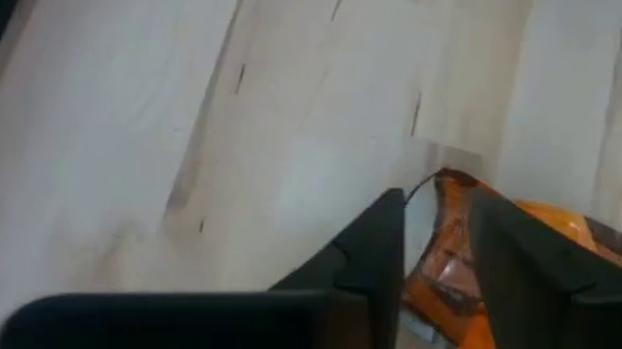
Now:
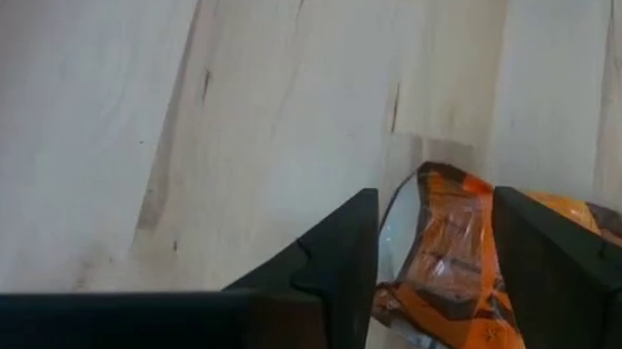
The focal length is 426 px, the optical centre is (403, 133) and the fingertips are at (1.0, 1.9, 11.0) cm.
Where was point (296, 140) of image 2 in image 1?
[320, 137]
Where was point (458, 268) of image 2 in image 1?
[467, 268]
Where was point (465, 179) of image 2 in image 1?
[477, 186]
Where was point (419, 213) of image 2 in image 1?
[436, 214]
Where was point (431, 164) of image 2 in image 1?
[448, 170]
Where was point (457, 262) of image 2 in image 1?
[467, 261]
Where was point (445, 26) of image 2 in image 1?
[467, 42]
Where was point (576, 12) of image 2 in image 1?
[589, 39]
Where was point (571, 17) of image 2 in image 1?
[584, 43]
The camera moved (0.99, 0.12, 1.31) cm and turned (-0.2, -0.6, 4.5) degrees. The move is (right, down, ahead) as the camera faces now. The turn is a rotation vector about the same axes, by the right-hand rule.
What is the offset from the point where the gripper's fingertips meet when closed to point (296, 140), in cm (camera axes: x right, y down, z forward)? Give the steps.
In image 1: (320, 137)
Lens distortion: small
With the camera's turn undone = (320, 137) rotated by (0.2, 0.6, -4.5) degrees = (325, 142)
Disparity in x = 325 - 296 = 29 px
Pixels from centre = 325 - 403 = -78 px
Depth = (focal length * move right - pixels from centre * move ahead) / disparity = (426 * 0.99 - (-78) * 1.31) / 29 = (421.74 - (-102.18)) / 29 = 523.92 / 29 = 18.1 cm
Right of the camera = (x - centre x) * depth / focal length = (296 - 403) * 18.1 / 426 = -4.5 cm
Down from the camera = (y - centre y) * depth / focal length = (140 - 133) * 18.1 / 426 = 0.3 cm
Offset = (right, down, depth) - fingertips = (-4.5, 0.3, 18.1) - (1.0, 1.9, 11.0) = (-5.5, -1.6, 7.1) cm
Is that point where the fingertips would close? no
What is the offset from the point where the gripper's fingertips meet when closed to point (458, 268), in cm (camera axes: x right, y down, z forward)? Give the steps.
In image 1: (467, 268)
Lens distortion: small
With the camera's turn undone = (467, 268) rotated by (0.2, 0.6, -4.5) degrees = (482, 261)
Disparity in x = 482 - 458 = 24 px
Pixels from centre = 482 - 403 = 79 px
Depth = (focal length * move right - pixels from centre * move ahead) / disparity = (426 * 0.99 - 79 * 1.31) / 24 = (421.74 - 103.49) / 24 = 318.25 / 24 = 13.3 cm
Right of the camera = (x - centre x) * depth / focal length = (458 - 403) * 13.3 / 426 = 1.7 cm
Down from the camera = (y - centre y) * depth / focal length = (268 - 133) * 13.3 / 426 = 4.2 cm
Offset = (right, down, depth) - fingertips = (1.7, 4.2, 13.3) - (1.0, 1.9, 11.0) = (0.7, 2.3, 2.3) cm
Is that point where the fingertips would close? no
